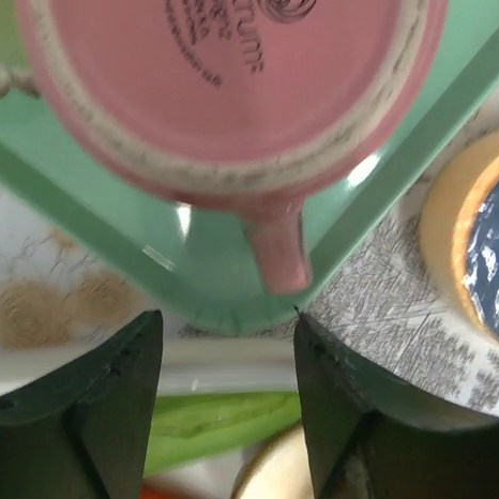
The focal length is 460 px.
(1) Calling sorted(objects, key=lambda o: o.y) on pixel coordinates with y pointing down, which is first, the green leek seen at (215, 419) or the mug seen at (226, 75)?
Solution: the mug
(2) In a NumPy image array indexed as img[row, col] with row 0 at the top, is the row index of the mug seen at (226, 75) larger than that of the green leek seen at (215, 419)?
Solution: no
